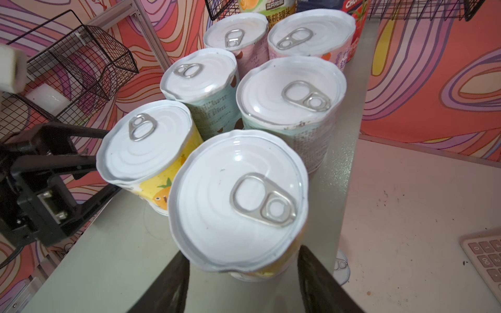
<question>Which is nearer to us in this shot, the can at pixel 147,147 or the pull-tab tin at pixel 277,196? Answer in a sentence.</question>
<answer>For the can at pixel 147,147 versus the pull-tab tin at pixel 277,196, closer to the camera is the pull-tab tin.</answer>
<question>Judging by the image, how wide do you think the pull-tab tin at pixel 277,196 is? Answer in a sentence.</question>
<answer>For the pull-tab tin at pixel 277,196, the width is 19 mm.</answer>
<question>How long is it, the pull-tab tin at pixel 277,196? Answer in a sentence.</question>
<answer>The true length of the pull-tab tin at pixel 277,196, not its pixel size, is 31 mm.</answer>
